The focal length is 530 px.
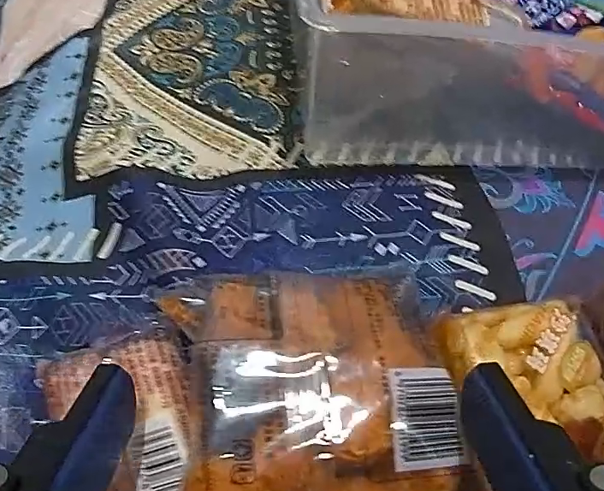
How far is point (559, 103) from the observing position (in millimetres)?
179

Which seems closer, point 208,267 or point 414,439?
point 414,439

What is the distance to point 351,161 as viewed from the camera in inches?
8.04

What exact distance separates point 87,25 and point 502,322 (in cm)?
24.7

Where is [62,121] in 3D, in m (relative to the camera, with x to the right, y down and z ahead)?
(-0.107, -0.055, 0.212)

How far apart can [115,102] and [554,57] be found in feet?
0.603

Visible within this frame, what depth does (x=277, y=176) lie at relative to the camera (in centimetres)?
19.9

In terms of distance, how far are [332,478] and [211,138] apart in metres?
0.150

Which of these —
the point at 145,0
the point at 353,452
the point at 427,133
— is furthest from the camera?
the point at 145,0

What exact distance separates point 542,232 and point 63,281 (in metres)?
0.178

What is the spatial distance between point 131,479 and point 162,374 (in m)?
0.031

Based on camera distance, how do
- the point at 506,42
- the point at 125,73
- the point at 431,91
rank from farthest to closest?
1. the point at 125,73
2. the point at 431,91
3. the point at 506,42

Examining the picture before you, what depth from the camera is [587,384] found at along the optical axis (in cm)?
12.4

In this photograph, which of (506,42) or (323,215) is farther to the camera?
(323,215)

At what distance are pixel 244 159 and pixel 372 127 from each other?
0.051 meters

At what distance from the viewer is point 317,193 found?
0.634ft

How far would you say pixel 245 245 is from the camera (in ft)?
0.588

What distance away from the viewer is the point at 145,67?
0.239m

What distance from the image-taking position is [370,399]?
0.362 feet

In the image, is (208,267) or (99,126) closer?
(208,267)

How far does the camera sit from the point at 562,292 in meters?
0.173

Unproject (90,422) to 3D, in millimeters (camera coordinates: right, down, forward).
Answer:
(-37, 31, 84)

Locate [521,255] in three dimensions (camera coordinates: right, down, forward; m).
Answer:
(0.080, 0.004, 0.181)
